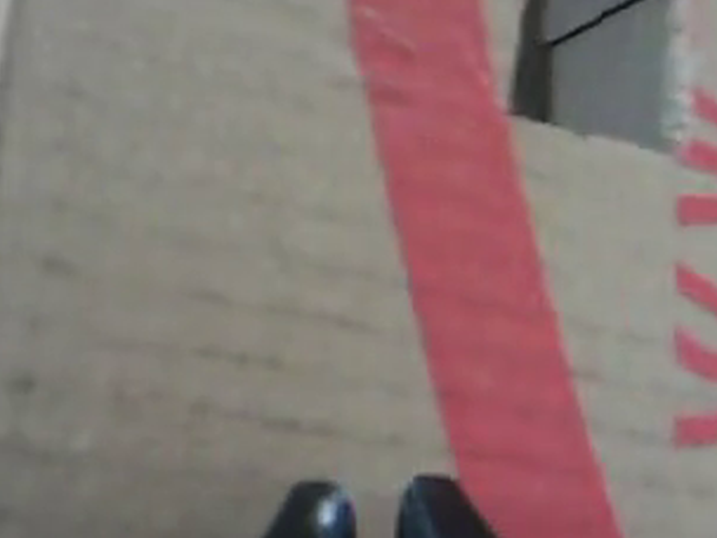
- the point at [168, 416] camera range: 134 millimetres.
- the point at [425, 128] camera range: 158 millimetres.
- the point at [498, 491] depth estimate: 156 millimetres.
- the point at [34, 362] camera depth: 127 millimetres.
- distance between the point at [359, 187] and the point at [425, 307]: 18 millimetres.
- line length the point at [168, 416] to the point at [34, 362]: 17 millimetres.
